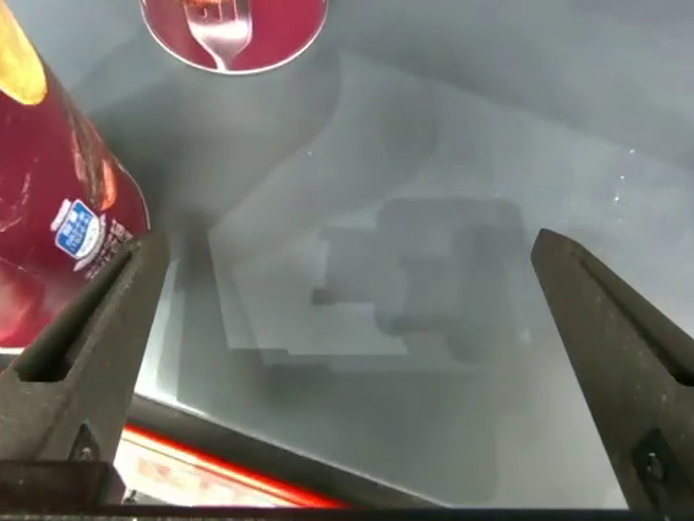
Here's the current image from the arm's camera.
Of the spot at [438, 365] and the spot at [417, 31], nearest the camera position is the spot at [438, 365].
The spot at [352, 91] appears at a camera distance of 17.1 cm.
Between the spot at [367, 38] and the spot at [239, 416], the one closer to the camera is the spot at [239, 416].
